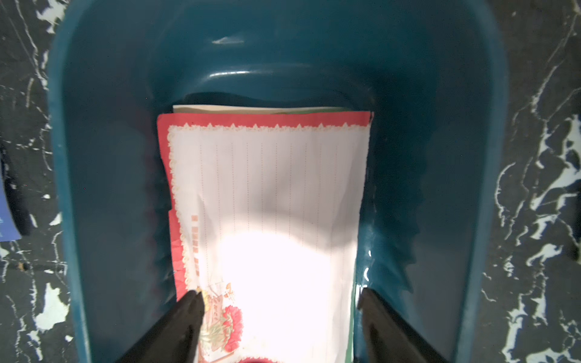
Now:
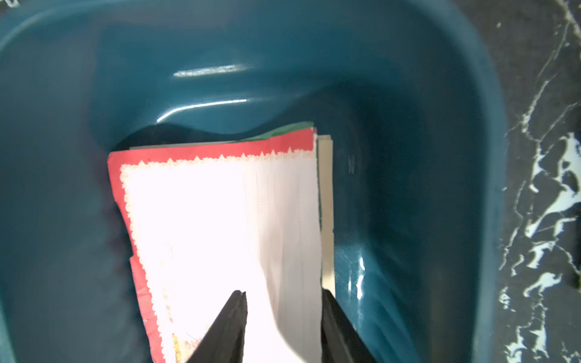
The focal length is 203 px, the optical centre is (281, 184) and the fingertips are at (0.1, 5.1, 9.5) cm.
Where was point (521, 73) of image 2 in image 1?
[533, 58]
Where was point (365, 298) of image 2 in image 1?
[373, 261]
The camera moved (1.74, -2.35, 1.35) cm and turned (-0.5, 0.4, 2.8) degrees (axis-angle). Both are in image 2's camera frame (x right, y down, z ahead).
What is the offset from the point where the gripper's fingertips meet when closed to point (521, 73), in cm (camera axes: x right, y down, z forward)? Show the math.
Match in image 1: (533, 58)
Lens distortion: small, but non-square pixels can throw off triangulation
Depth by eye ≈ 11.2 cm
Right of the camera ≈ 13.2 cm
Down from the camera ≈ -5.7 cm
From the fingertips = (right, down, depth) − fingertips = (13.2, -5.7, 11.2) − (0.1, 5.1, 9.5) = (13.1, -10.8, 1.7) cm
Between the fingers? no
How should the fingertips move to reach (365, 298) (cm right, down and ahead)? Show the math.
Match in image 1: (373, 261)
Lens distortion: small
With the camera's turn undone = (373, 261) rotated by (0.5, -0.4, -2.8) degrees = (375, 254)
Disparity in y = 254 − 298 = -44 px
Pixels from centre = 254 − 184 = 70 px
Depth = (focal length × move down − pixels from centre × move ahead) ÷ disparity = (203 × (-2.35) − 70 × 1.35) ÷ (-44) = (-477.05 − 94.5) ÷ (-44) = -571.55 ÷ (-44) = 13.0 cm
Right of the camera ≈ 5.4 cm
Down from the camera ≈ 6.8 cm
From the fingertips = (right, down, depth) − fingertips = (5.4, 6.8, 13.0) − (0.1, 5.1, 9.5) = (5.3, 1.7, 3.5) cm
Between the fingers? no
